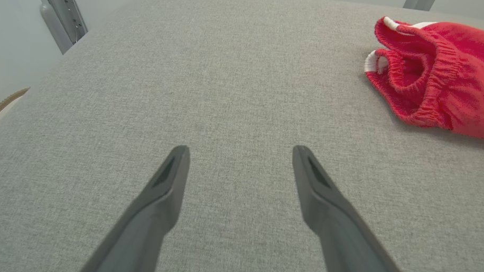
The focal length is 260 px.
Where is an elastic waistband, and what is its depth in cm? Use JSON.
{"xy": [428, 79], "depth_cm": 19.2}
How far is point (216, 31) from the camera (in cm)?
32.6
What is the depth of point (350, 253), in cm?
6.3
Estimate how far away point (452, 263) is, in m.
0.163
